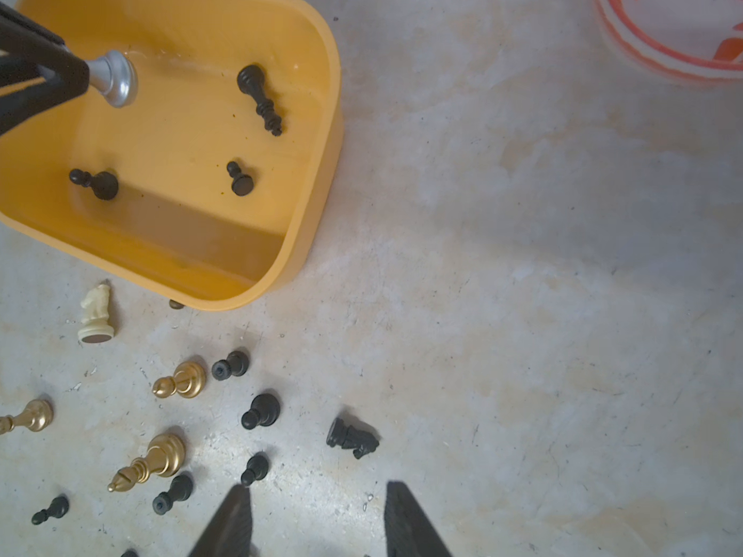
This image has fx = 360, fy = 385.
1. How close are the fingertips to the storage box seen at (202, 239), distance-wise?
[A] 21 cm
[B] 12 cm
[C] 7 cm
A
